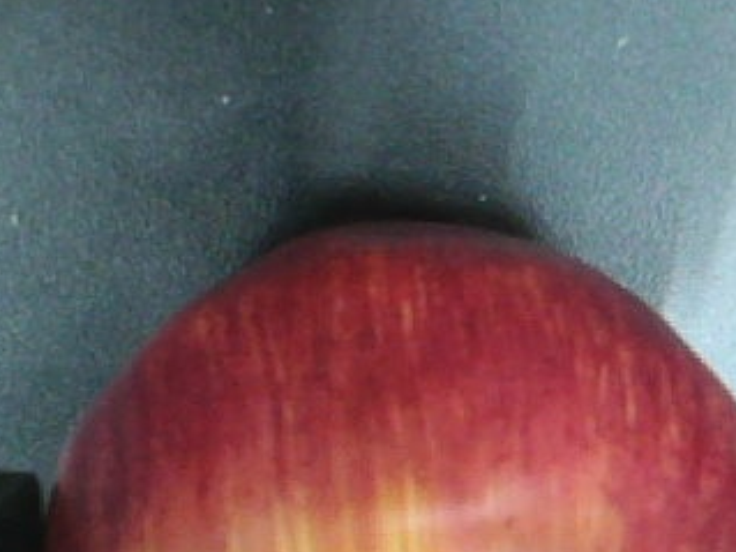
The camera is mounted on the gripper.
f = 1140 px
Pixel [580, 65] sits 0.145 m from the camera.
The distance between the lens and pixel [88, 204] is 0.151 m.
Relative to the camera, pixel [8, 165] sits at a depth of 0.149 m.
